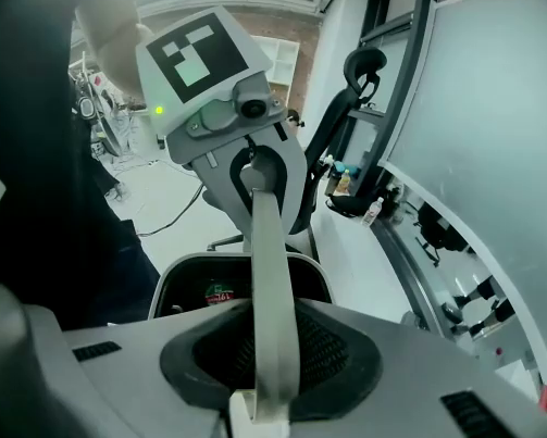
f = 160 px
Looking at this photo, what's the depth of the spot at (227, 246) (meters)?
1.206m
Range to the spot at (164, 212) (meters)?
1.356m
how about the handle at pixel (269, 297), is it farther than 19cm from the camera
no
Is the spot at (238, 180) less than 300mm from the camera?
yes
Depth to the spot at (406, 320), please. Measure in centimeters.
52.3cm
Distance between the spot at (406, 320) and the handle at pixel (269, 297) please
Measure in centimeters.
80.9cm
